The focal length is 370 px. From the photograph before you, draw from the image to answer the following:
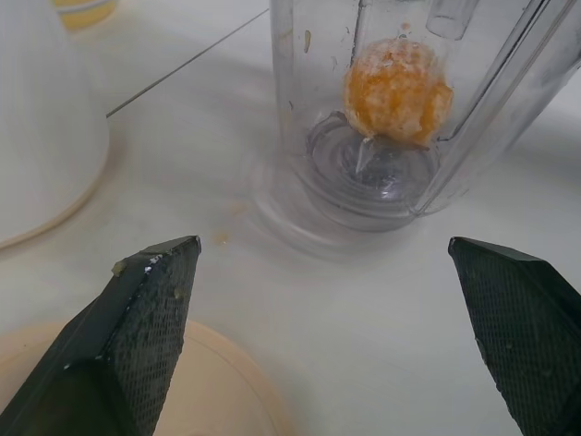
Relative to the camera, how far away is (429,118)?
180 millimetres

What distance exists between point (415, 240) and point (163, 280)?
0.16 meters

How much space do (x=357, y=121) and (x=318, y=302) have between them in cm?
9.5

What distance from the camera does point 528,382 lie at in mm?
69

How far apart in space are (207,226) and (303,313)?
0.07m

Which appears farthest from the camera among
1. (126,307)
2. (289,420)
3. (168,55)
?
(168,55)

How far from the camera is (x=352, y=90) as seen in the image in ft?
0.61

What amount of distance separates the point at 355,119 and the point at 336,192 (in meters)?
0.05

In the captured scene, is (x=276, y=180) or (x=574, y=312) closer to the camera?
(x=574, y=312)

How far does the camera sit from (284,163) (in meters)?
0.24

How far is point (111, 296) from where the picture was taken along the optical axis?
0.210 ft

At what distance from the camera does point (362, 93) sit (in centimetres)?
18.1

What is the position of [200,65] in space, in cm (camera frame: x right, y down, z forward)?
(-7.5, -12.9, 30.5)

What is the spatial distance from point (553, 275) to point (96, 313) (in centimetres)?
8.5

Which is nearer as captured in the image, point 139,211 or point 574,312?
point 574,312

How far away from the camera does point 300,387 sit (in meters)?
0.15

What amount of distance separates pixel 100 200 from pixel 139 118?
76 millimetres

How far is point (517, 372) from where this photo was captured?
0.07 metres

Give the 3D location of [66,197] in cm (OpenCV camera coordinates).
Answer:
(-11.6, -1.1, 18.8)

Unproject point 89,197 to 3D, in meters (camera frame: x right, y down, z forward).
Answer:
(-0.115, -0.012, 0.207)

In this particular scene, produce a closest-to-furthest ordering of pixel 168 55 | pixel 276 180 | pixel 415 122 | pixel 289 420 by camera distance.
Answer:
1. pixel 289 420
2. pixel 415 122
3. pixel 276 180
4. pixel 168 55

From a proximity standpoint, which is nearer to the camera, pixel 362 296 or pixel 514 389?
pixel 514 389

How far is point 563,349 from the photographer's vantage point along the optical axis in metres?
0.06
